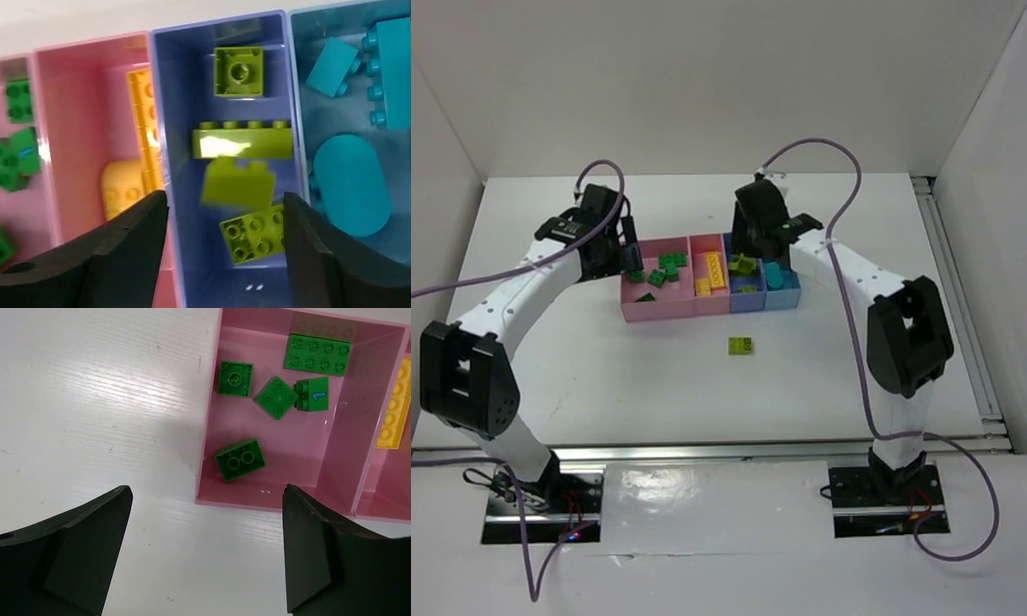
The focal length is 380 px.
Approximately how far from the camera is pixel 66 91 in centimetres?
25.1

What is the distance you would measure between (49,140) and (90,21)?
0.112 m

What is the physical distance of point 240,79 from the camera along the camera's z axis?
9.80 inches

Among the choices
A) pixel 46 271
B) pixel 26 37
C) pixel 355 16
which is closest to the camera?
pixel 46 271

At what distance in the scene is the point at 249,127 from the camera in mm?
238

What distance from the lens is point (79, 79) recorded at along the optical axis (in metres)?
0.266

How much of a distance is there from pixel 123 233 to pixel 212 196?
9.0 centimetres

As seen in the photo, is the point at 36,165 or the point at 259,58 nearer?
the point at 259,58

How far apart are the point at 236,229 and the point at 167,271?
0.071m

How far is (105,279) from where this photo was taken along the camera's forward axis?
83 mm

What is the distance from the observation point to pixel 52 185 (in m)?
0.233

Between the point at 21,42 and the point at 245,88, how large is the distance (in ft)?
0.619

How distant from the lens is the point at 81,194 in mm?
257

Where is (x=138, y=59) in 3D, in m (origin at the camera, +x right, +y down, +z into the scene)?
(-0.047, -0.066, 0.271)

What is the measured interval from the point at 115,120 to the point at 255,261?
5.77 inches

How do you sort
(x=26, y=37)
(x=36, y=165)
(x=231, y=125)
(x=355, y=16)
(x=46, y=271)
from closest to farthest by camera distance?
(x=46, y=271) → (x=355, y=16) → (x=231, y=125) → (x=36, y=165) → (x=26, y=37)

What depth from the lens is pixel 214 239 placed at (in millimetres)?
276

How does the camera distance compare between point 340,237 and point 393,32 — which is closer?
point 340,237

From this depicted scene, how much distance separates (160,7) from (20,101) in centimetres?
12.9

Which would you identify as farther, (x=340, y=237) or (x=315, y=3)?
(x=315, y=3)

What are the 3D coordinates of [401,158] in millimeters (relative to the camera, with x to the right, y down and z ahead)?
(131, 3, 240)

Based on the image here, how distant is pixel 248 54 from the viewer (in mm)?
246

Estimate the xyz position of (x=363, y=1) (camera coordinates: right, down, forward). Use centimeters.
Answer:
(7.8, -7.6, 18.0)
